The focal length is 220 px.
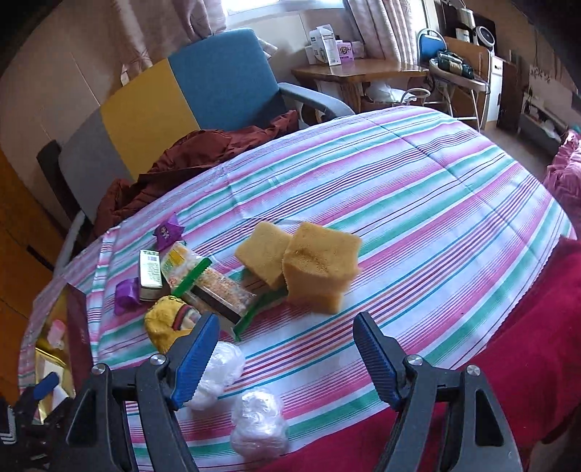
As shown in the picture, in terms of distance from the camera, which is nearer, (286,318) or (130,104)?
(286,318)

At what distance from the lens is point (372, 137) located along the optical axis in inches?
14.33

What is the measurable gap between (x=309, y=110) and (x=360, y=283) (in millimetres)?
1238

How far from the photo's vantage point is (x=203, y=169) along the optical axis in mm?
474

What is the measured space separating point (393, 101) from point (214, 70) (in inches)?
29.96

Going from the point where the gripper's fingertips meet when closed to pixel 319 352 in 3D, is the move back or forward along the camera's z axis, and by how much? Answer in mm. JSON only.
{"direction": "forward", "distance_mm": 58}

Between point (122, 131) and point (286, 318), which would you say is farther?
point (122, 131)

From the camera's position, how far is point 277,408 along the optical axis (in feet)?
0.470

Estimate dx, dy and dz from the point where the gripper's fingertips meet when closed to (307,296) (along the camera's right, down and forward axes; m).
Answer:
(0.019, 0.002, 0.068)

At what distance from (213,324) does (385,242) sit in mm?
202

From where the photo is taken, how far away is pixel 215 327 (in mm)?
113

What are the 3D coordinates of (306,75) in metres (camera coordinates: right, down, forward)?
(0.101, -0.845, 0.806)

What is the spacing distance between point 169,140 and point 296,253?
920 mm

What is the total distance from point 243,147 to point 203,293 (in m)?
0.380

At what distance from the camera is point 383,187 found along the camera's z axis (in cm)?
28.5

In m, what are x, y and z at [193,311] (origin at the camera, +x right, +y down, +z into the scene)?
(-0.093, 0.058, 0.207)

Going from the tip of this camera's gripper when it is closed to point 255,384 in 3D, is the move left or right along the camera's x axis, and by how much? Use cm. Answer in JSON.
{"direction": "left", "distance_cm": 2.9}

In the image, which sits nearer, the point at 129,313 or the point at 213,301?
the point at 213,301

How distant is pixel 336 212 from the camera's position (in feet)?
0.920

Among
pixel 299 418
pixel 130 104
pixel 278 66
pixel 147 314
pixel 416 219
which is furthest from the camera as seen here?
pixel 278 66

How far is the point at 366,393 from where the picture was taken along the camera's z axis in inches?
6.00

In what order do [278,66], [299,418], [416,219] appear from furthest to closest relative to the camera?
[278,66]
[416,219]
[299,418]

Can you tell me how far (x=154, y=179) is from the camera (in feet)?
1.652

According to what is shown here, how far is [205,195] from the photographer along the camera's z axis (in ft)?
1.258

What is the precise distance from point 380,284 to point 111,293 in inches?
16.63

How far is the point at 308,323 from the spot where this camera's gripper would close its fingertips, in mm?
86

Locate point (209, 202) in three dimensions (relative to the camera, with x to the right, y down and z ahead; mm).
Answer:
(-133, -89, 367)
